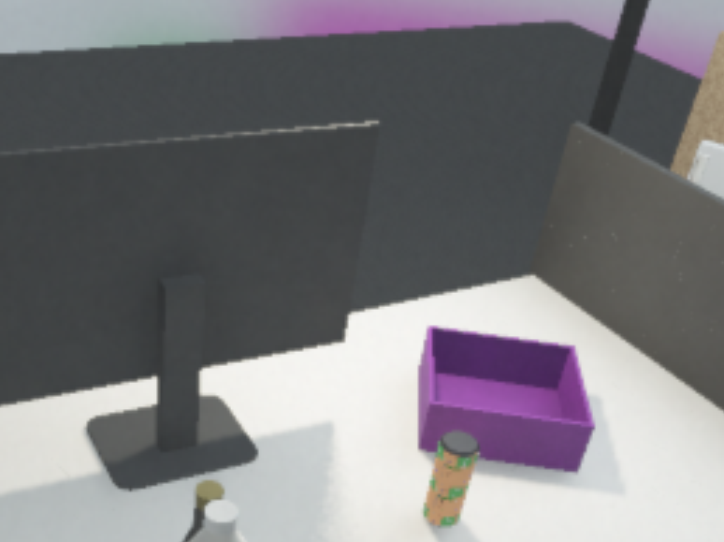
Please determine whether the monitor seen at (155,276) is closer to the camera than the bin seen at (512,388). Return a boolean. true
How far away from the viewer does the can seen at (450,478) sit in m? A rough figure will do. Just the number. 1.3
What's the camera's distance to point (514,296) in m? A rough figure will do. Just the number. 1.9
Which is closest to the camera between point (402,332) and point (108,374)? point (108,374)
Tell me the distance from the viewpoint to point (116,273). [m] A rough figure will do. Just the number. 1.2
How much farther off is point (102,411) than point (152,259) in m? A rough figure will do. Just the number. 0.2
What's the distance from my viewpoint to point (21,358) in m? A rough figure will do. Just the number. 1.2
